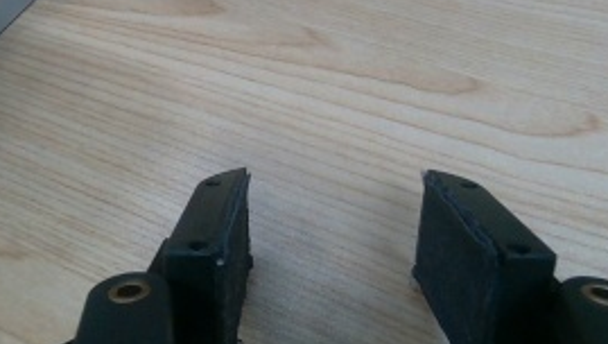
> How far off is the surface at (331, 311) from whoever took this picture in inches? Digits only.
4
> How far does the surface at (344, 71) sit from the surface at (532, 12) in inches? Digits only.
3
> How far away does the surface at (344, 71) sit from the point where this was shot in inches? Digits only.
6
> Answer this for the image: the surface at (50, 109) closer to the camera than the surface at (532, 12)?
yes
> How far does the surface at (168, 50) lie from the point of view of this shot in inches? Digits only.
6
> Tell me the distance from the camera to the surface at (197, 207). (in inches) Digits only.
3
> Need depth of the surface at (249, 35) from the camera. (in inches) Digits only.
6
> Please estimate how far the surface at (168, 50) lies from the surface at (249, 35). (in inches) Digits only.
1
